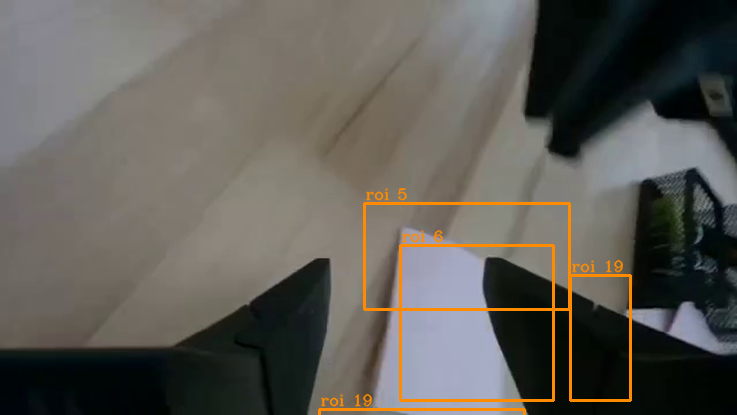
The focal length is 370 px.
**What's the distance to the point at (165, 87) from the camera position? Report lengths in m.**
approximately 0.135 m

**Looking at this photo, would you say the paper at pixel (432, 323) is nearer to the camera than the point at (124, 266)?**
nope

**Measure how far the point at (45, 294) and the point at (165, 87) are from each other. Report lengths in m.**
approximately 0.077 m

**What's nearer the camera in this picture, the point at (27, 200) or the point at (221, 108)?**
the point at (27, 200)

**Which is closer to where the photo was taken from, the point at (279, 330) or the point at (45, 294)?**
the point at (279, 330)

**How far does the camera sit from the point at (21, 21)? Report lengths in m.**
approximately 0.117 m

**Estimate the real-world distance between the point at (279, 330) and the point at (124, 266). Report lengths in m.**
approximately 0.079 m

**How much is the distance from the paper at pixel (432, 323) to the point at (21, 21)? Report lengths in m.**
approximately 0.187 m

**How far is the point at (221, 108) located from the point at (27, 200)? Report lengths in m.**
approximately 0.066 m

